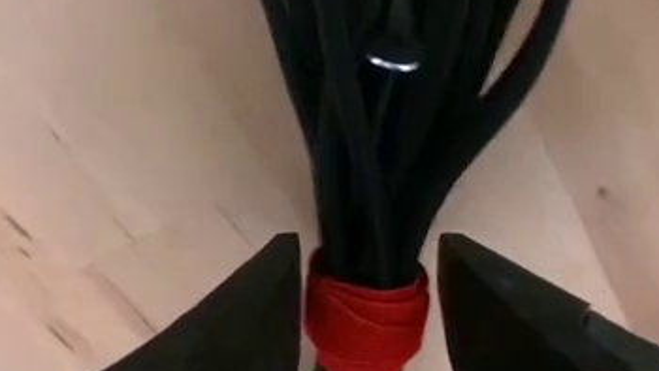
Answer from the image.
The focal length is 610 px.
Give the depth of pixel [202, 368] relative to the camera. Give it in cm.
6.2 cm
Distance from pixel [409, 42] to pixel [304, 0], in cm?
1.7 cm
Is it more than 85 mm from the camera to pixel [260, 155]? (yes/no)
yes
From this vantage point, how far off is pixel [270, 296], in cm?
8.0 cm
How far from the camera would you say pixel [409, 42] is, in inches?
3.4 in
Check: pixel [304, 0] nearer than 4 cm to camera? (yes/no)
no
